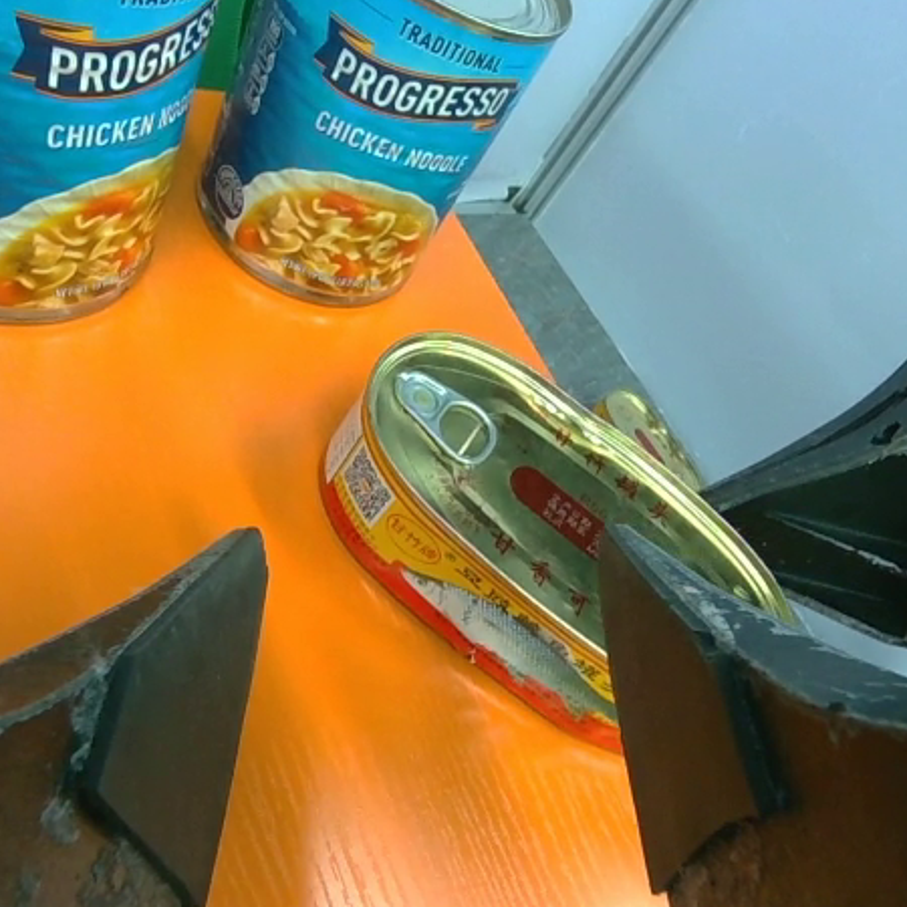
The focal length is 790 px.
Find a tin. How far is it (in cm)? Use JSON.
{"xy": [390, 63], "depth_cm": 20.4}
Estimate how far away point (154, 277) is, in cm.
24.7
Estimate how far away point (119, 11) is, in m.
0.154
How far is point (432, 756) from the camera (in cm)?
20.3
